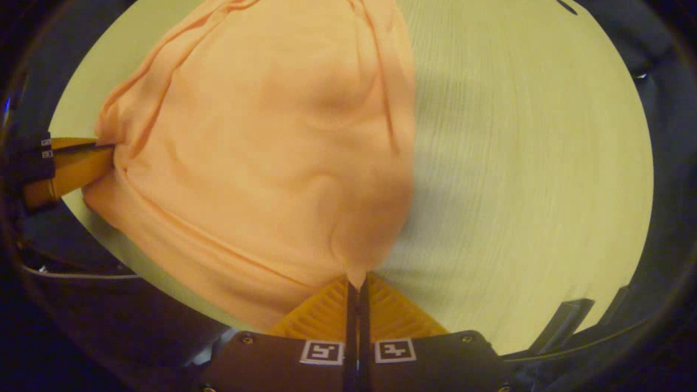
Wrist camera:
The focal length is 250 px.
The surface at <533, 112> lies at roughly 13.2 cm from the camera.
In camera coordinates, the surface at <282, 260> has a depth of 13.6 cm.
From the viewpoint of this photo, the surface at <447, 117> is 13.6 cm away.
